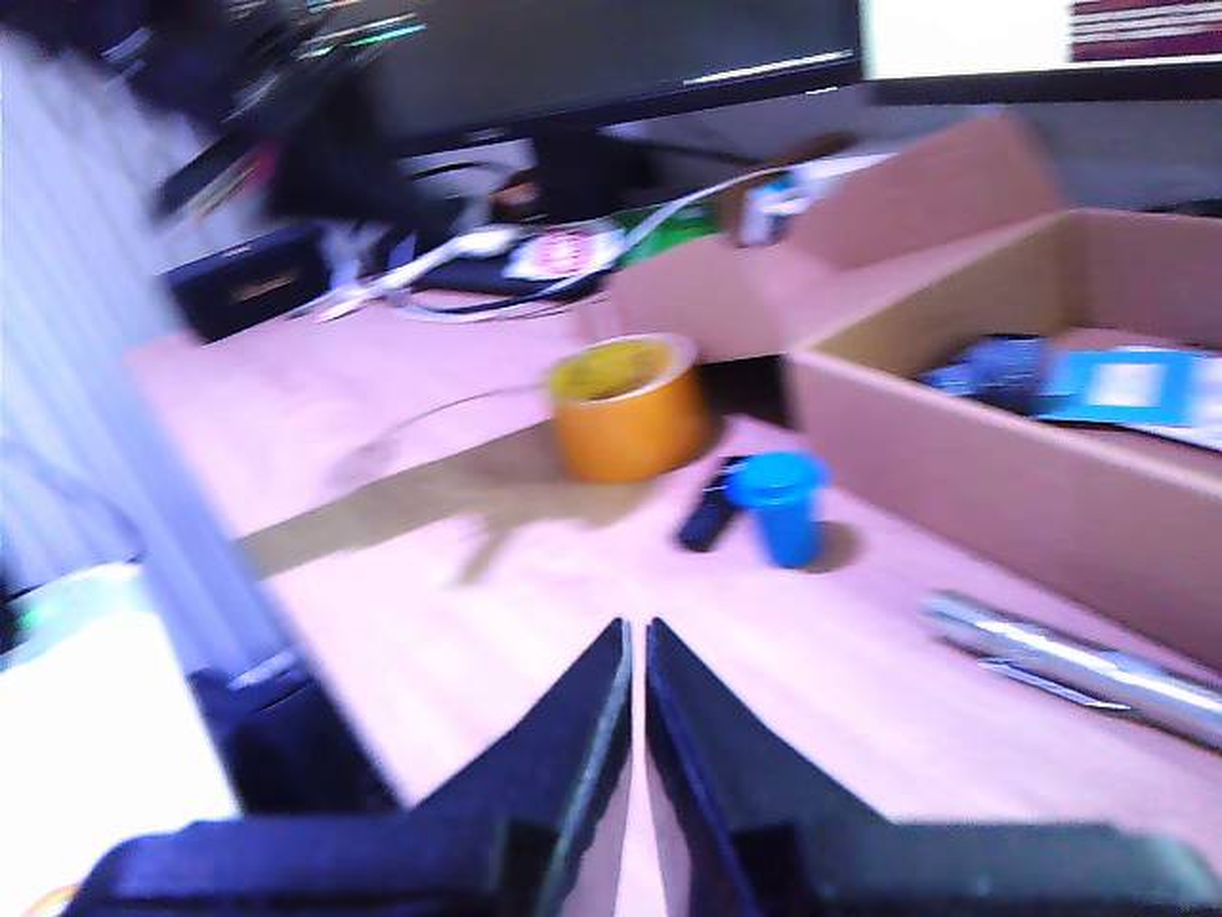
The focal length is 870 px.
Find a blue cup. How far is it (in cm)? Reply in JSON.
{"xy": [778, 503], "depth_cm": 34.9}
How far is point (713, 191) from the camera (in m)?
0.74
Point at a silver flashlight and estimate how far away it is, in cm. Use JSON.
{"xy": [1079, 660], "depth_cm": 27.6}
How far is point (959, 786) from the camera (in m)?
0.26
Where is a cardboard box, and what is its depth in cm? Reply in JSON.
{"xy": [995, 440], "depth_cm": 30.9}
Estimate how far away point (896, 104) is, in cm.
61.2
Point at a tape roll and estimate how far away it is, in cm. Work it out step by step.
Location: (629, 405)
Edge pixels: (551, 424), (701, 394)
Apparent size = √((701 - 551)² + (424 - 394)²) = 153 px
Actual size ≈ 8.4 cm
Distance from the camera = focal length × actual size / apparent size = 870 × 8.4 / 153 = 47.8 cm
